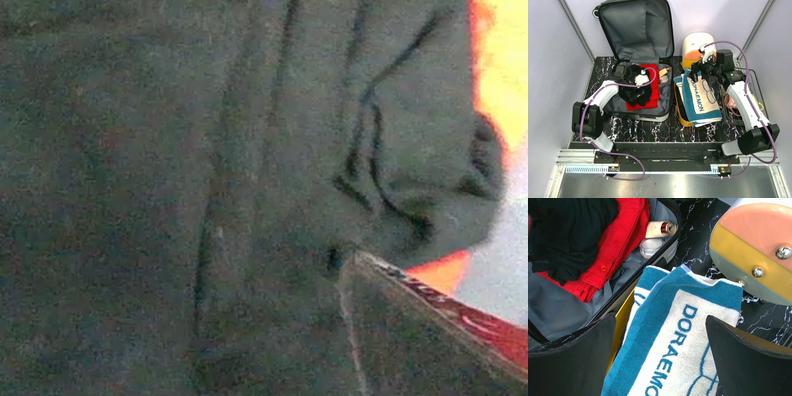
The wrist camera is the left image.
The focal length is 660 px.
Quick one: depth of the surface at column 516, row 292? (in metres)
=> 0.217 metres
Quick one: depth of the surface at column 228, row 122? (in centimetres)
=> 13.2 centimetres
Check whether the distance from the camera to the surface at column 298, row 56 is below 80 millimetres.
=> No
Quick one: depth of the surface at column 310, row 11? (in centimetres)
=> 14.0 centimetres
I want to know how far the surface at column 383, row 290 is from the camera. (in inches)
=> 5.2 inches
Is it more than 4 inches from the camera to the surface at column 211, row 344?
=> Yes
